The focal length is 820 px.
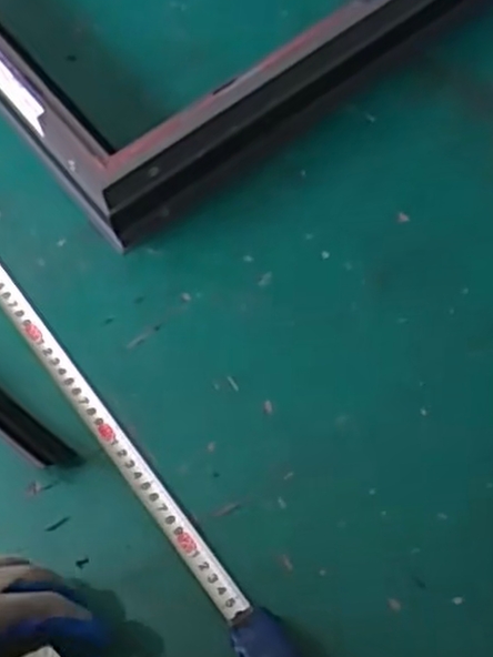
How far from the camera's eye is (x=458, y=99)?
2.249 feet

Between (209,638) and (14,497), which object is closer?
(209,638)

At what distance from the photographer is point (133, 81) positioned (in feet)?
2.387

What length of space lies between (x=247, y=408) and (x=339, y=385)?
0.068m

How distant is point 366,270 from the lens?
622mm

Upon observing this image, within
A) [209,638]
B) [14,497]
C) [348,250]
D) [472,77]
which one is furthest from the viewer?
[472,77]

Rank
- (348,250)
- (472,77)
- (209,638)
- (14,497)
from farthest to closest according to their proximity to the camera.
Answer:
(472,77), (348,250), (14,497), (209,638)

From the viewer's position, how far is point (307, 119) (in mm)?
666

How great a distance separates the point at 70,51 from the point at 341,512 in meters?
0.460

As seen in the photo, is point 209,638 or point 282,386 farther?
point 282,386

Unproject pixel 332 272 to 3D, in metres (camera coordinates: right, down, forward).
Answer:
(0.065, -0.041, 0.623)

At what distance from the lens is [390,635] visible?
0.503m

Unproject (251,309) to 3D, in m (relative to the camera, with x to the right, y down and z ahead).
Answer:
(0.004, -0.013, 0.615)

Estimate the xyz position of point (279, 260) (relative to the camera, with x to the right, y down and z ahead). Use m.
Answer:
(0.025, -0.050, 0.631)

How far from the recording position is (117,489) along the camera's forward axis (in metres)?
0.559

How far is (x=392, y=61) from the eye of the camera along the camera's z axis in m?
0.694

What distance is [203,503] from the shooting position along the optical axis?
0.551 meters

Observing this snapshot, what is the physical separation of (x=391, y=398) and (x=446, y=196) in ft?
0.573

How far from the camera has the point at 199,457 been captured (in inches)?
22.27

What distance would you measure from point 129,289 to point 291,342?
0.429 feet

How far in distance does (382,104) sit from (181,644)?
1.491 ft

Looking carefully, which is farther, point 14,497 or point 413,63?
point 413,63

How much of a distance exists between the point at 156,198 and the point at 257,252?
0.085 m
